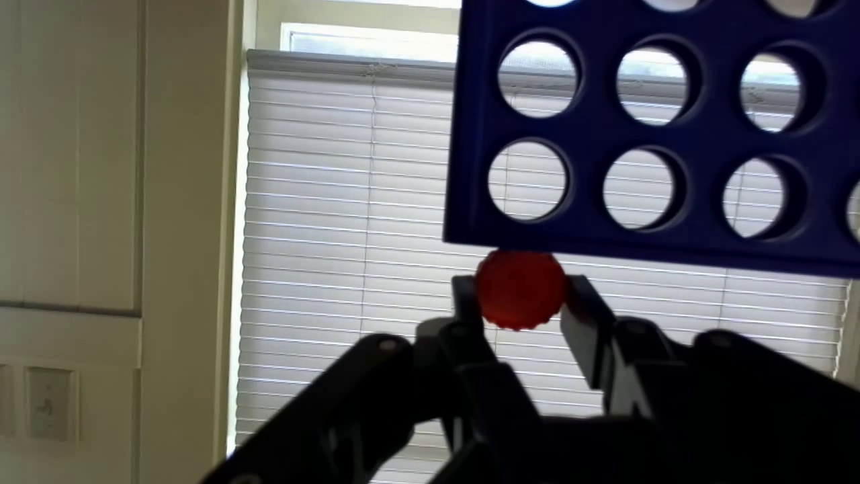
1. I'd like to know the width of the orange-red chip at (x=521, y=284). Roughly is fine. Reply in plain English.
About 1 inch.
